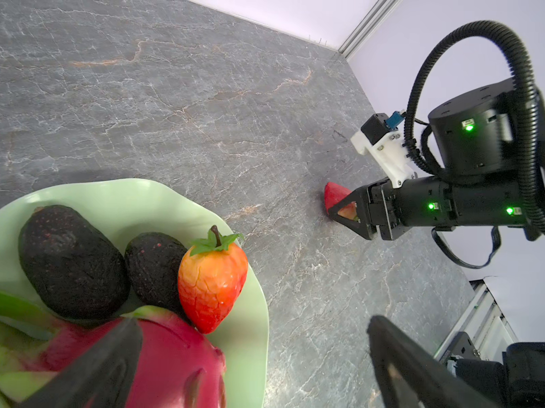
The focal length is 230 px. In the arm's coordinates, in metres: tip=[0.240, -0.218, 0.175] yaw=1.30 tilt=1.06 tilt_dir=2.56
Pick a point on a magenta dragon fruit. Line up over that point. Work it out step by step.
Magenta dragon fruit: at (173, 360)
Where the gripper would land: (189, 337)
Error right in the image ≈ -0.011 m
Error up in the image ≈ -0.012 m
Image right, in the arm's axes = (cos(yaw), sin(yaw)) = (cos(1.30), sin(1.30)) = (0.267, 0.964)
Image up, in the arm's axes = (-sin(yaw), cos(yaw)) = (-0.964, 0.267)
Move = error right · image right + error up · image up = -0.011 · (0.267, 0.964) + (-0.012) · (-0.964, 0.267) = (0.009, -0.014) m
Target = tip + move = (0.240, -0.218) + (0.009, -0.014) = (0.249, -0.232) m
Distance to move = √(0.009² + (-0.014)²) = 0.017 m
Lined up to begin with (within 0.02 m)? 0.017 < 0.02, so yes
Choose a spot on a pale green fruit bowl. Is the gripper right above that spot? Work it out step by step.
Pale green fruit bowl: at (130, 190)
Where the gripper would land: (189, 337)
Error right in the image ≈ -0.059 m
Error up in the image ≈ 0.103 m
Image right, in the arm's axes = (cos(yaw), sin(yaw)) = (cos(1.30), sin(1.30)) = (0.267, 0.964)
Image up, in the arm's axes = (-sin(yaw), cos(yaw)) = (-0.964, 0.267)
Move = error right · image right + error up · image up = -0.059 · (0.267, 0.964) + 0.103 · (-0.964, 0.267) = (-0.115, -0.029) m
Target = tip + move = (0.240, -0.218) + (-0.115, -0.029) = (0.125, -0.247) m
Distance to move = √((-0.115)² + (-0.029)²) = 0.119 m
Lined up (within 0.02 m)? 0.119 ≥ 0.02, so no
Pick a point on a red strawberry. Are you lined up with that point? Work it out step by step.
Red strawberry: at (211, 282)
Where the gripper would land: (189, 337)
Error right in the image ≈ 0.005 m
Error up in the image ≈ 0.030 m
Image right, in the arm's axes = (cos(yaw), sin(yaw)) = (cos(1.30), sin(1.30)) = (0.267, 0.964)
Image up, in the arm's axes = (-sin(yaw), cos(yaw)) = (-0.964, 0.267)
Move = error right · image right + error up · image up = 0.005 · (0.267, 0.964) + 0.030 · (-0.964, 0.267) = (-0.028, 0.013) m
Target = tip + move = (0.240, -0.218) + (-0.028, 0.013) = (0.212, -0.205) m
Distance to move = √((-0.028)² + 0.013²) = 0.031 m
Lined up (within 0.02 m)? 0.031 ≥ 0.02, so no
